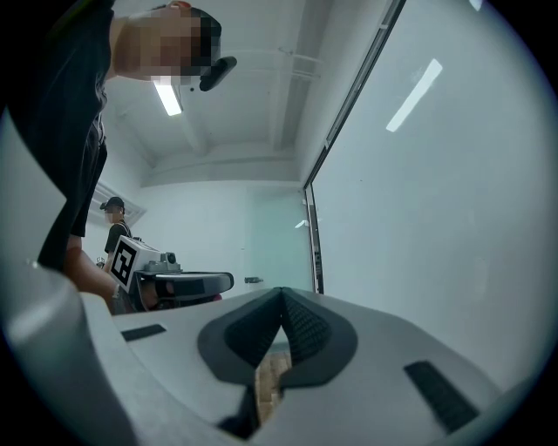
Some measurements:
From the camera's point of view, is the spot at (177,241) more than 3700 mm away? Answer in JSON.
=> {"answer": false}
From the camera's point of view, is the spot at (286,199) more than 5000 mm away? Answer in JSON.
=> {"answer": false}
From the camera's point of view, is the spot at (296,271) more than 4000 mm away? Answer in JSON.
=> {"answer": false}
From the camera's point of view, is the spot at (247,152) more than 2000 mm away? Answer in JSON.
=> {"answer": true}
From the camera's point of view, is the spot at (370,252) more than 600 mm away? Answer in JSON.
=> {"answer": false}
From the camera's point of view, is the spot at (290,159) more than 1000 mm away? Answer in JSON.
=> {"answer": true}
